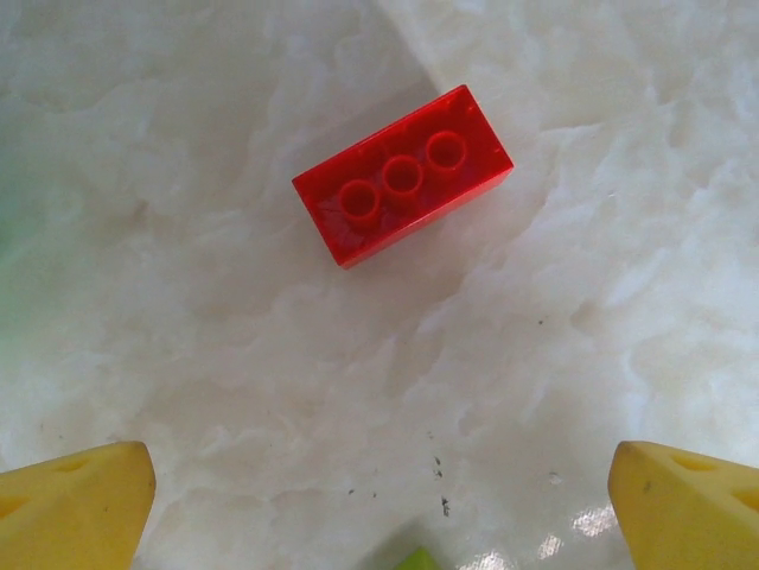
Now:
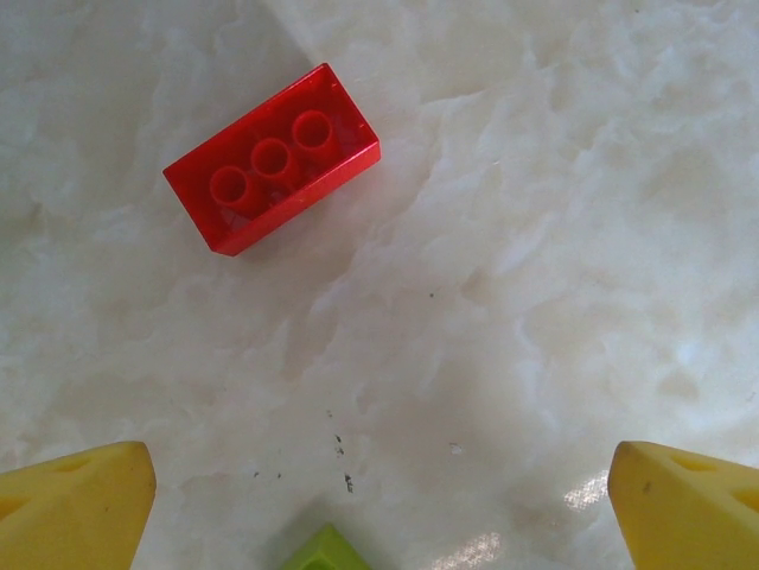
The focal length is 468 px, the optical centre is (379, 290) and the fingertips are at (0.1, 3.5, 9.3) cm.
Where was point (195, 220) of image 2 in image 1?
[321, 231]
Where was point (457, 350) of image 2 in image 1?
[562, 380]
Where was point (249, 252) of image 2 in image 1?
[361, 266]
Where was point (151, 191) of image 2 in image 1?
[261, 198]
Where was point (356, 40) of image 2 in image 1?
[478, 63]
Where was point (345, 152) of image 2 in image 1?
[476, 175]
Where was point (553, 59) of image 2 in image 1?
[674, 96]
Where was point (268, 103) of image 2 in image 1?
[404, 121]
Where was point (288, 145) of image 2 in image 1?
[421, 164]
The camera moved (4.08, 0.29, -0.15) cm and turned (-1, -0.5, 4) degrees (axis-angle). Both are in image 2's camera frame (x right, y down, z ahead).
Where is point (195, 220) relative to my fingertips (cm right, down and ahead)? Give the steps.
Match in image 1: (321, 231)
Lens distortion: small
Corrected for the turn = (321, 231) rotated by (1, 0.5, -4) degrees = (321, 227)
Shift in x = 321 − 195 = 126 px
Pixels from centre = 321 − 379 = -58 px
Depth = (focal length × move right − pixels from centre × move ahead) ÷ shift = (468 × 4.08 − (-58) × (-0.15)) ÷ 126 = (1909.44 − 8.7) ÷ 126 = 1900.74 ÷ 126 = 15.1 cm
Right of the camera = (x − centre x) × depth ÷ focal length = (195 − 379) × 15.1 ÷ 468 = -5.9 cm
Down from the camera = (y − centre y) × depth ÷ focal length = (220 − 290) × 15.1 ÷ 468 = -2.3 cm
Offset = (right, down, depth) − fingertips = (-5.9, -2.3, 15.1) − (0.1, 3.5, 9.3) = (-6.0, -5.8, 5.8) cm
Between the fingers? no
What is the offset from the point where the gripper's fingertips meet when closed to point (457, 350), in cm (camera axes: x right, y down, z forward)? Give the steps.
Match in image 1: (562, 380)
Lens distortion: small
Corrected for the turn = (562, 380) rotated by (1, 0.5, -4) degrees = (572, 359)
Shift in x = 572 − 457 = 115 px
Pixels from centre = 572 − 379 = 193 px
Depth = (focal length × move right − pixels from centre × move ahead) ÷ shift = (468 × 4.08 − 193 × (-0.15)) ÷ 115 = (1909.44 − (-28.95)) ÷ 115 = 1938.39 ÷ 115 = 16.9 cm
Right of the camera = (x − centre x) × depth ÷ focal length = (457 − 379) × 16.9 ÷ 468 = 2.8 cm
Down from the camera = (y − centre y) × depth ÷ focal length = (350 − 290) × 16.9 ÷ 468 = 2.2 cm
Offset = (right, down, depth) − fingertips = (2.8, 2.2, 16.9) − (0.1, 3.5, 9.3) = (2.7, -1.3, 7.6) cm
Between the fingers? no
